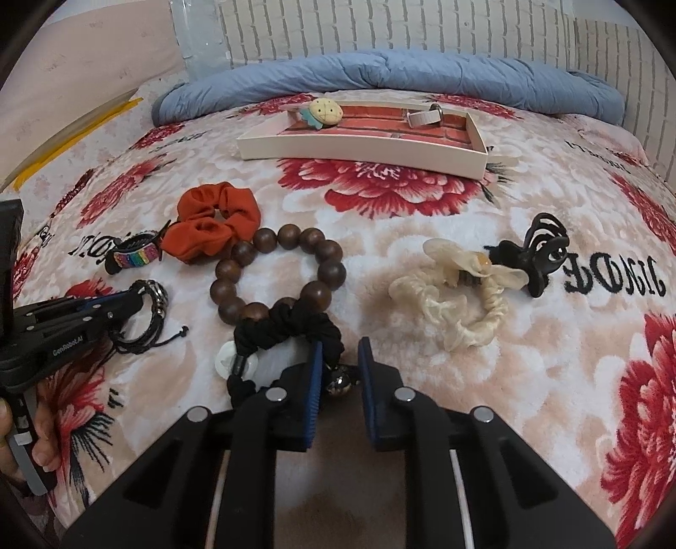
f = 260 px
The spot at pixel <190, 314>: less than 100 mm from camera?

no

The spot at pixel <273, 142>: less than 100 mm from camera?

no

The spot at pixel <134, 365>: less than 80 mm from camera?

no

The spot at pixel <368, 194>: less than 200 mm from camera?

no

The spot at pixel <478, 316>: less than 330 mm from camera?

yes

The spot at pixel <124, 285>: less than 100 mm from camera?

no

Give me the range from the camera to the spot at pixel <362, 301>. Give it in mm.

I'd estimate 159 mm.

